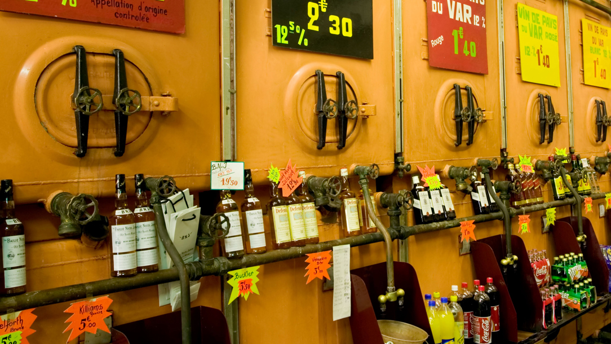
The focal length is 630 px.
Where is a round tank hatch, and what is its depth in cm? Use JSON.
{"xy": [98, 79], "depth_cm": 197.4}
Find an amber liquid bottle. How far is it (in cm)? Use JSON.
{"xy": [123, 234], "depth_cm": 193.4}
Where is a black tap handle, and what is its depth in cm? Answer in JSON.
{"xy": [78, 112], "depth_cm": 187.9}
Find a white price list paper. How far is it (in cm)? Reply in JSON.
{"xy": [341, 282], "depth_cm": 243.5}
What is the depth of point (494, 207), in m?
3.207
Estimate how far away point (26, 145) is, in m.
1.863
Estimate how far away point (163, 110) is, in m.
2.086
